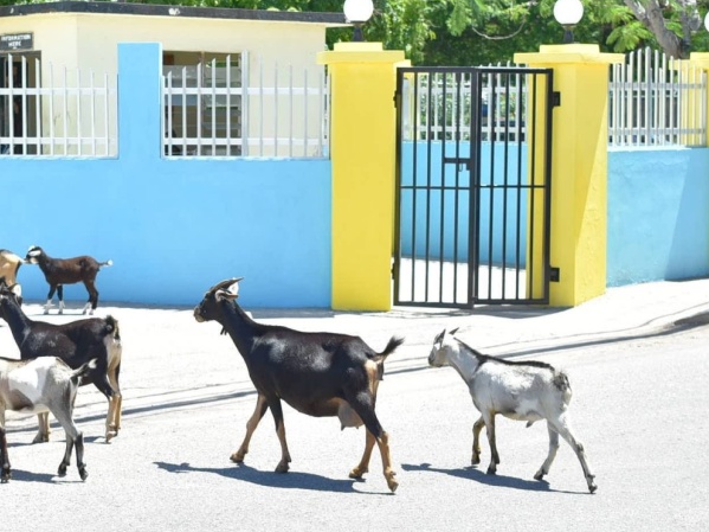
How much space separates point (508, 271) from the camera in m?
17.2

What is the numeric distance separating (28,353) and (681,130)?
10215 mm

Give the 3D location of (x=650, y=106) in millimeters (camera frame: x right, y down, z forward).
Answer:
(3058, -1662, 16319)

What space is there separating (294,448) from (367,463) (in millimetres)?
997

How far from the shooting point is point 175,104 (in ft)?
49.7

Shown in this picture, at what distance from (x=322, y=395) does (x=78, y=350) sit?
1576mm

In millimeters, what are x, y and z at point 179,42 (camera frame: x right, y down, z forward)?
(-2406, -3083, 21108)

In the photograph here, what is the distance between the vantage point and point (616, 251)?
1588 centimetres

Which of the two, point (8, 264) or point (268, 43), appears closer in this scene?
point (8, 264)

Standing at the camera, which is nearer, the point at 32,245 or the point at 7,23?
the point at 32,245

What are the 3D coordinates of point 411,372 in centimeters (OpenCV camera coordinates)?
(42, 80, 1172)

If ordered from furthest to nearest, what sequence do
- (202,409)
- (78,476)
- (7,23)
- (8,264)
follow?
1. (7,23)
2. (8,264)
3. (202,409)
4. (78,476)

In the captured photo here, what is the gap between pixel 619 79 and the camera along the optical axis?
1581 centimetres

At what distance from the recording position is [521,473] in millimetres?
8171

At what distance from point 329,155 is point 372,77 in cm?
85

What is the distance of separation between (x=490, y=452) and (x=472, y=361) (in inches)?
19.8

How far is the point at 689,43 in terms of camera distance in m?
31.7

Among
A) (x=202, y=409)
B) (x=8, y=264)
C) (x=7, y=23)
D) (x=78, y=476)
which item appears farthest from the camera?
(x=7, y=23)

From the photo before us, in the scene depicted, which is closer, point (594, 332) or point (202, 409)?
point (202, 409)

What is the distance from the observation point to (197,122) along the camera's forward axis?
14537mm

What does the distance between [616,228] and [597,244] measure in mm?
760

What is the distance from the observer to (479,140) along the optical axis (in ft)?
46.5

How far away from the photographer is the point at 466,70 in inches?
556
